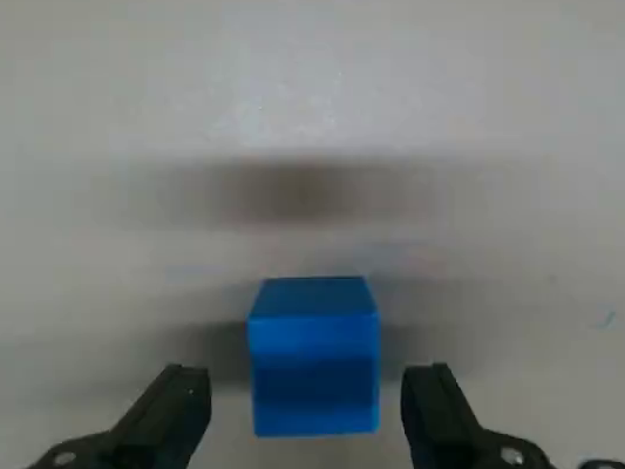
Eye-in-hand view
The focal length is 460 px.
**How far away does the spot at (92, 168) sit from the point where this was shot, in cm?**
20.0 centimetres.

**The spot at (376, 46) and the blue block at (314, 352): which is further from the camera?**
The spot at (376, 46).

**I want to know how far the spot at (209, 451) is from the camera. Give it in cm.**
22.6 centimetres.

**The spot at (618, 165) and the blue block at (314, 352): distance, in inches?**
6.4 inches.

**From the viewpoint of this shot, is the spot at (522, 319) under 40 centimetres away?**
Yep.

